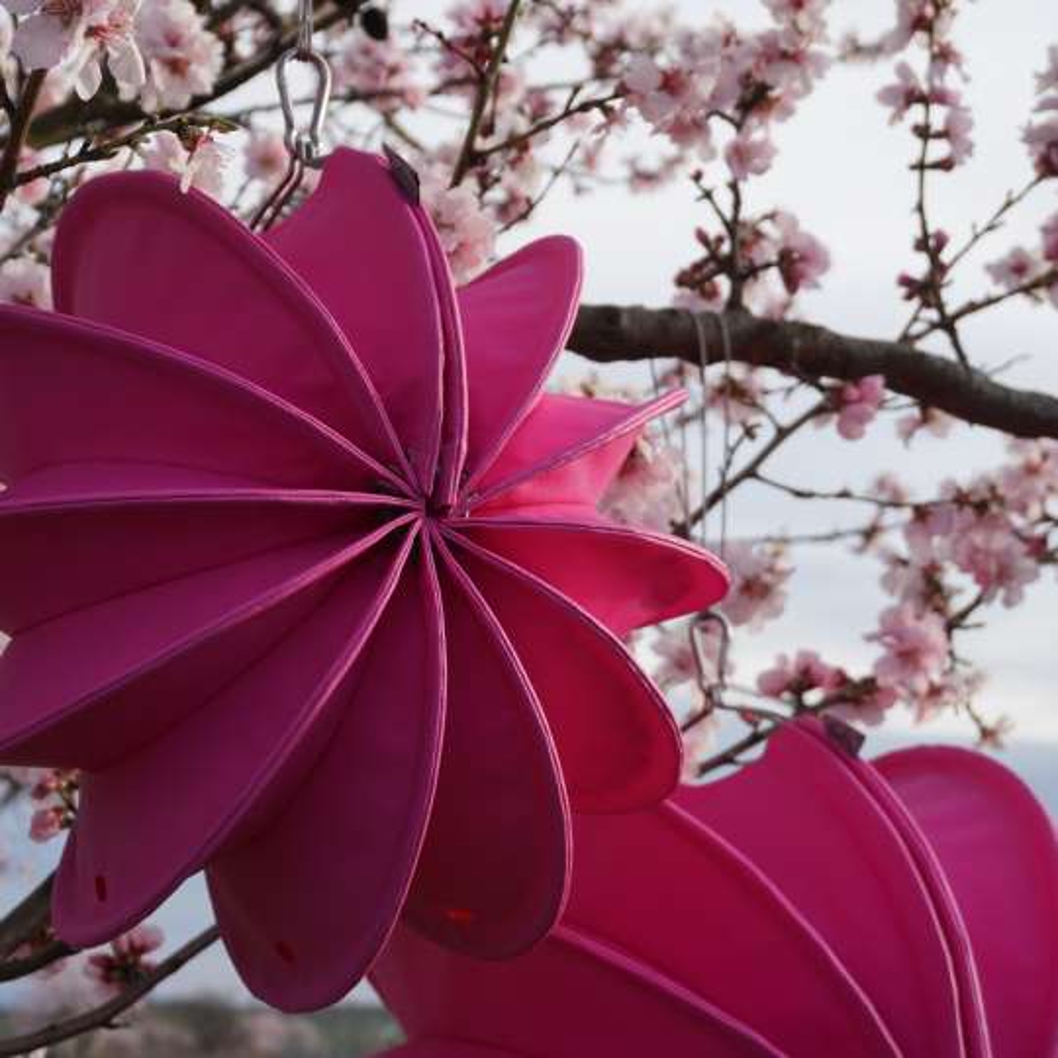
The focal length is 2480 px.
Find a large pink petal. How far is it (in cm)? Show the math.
Pixel: (345, 821)
Endpoints: (271, 1002), (428, 563)
Size in the image = √((428 - 271)² + (1002 - 563)²) = 466 px
Actual size ≈ 14.6 cm
Distance = focal length · actual size / size in the image = 2480 · 14.6 / 466 = 77.7 cm
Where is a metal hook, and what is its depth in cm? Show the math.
Pixel: (318, 106)
Endpoints: (298, 36), (308, 165)
Size in the image = √((308 - 298)² + (165 - 36)²) = 129 px
Actual size ≈ 4.6 cm
Distance = focal length · actual size / size in the image = 2480 · 4.6 / 129 = 88.4 cm
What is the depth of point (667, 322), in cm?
127.9
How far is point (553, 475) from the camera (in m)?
0.810
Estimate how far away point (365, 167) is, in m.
0.849
